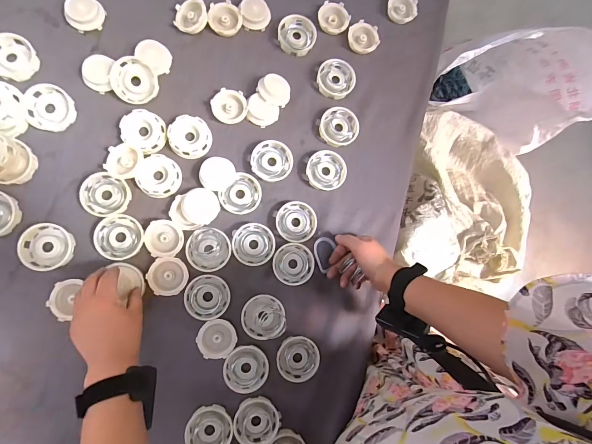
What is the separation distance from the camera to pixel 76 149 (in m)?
0.460

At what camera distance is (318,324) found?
1.600 feet

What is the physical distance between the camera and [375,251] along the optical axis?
0.451 m

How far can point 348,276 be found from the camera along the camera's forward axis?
1.545 feet

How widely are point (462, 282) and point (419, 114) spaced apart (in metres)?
0.304

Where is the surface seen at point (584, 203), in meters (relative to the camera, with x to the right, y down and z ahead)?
(0.848, -0.054, 0.952)

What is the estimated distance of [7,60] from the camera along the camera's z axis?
1.481 feet

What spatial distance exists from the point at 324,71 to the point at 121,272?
1.385 feet

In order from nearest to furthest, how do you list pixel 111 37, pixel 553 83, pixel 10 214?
pixel 10 214 → pixel 111 37 → pixel 553 83

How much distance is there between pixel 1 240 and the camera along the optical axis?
426 mm

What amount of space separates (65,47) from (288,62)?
1.077 ft

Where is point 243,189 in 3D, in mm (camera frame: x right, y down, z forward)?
(-79, -49, 487)

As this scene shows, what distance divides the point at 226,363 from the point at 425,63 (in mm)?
578

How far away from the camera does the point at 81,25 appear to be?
1.554 feet

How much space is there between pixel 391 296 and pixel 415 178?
0.258 meters

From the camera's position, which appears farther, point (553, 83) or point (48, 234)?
point (553, 83)

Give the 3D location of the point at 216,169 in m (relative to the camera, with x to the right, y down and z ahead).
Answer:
(-0.117, -0.077, 0.475)

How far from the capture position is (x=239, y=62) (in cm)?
51.6

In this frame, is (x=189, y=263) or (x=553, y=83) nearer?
(x=189, y=263)

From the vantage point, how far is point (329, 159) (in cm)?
50.5

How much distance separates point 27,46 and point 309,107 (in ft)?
1.335

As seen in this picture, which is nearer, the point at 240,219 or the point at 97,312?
the point at 97,312

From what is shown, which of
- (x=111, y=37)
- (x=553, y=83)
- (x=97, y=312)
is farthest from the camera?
(x=553, y=83)
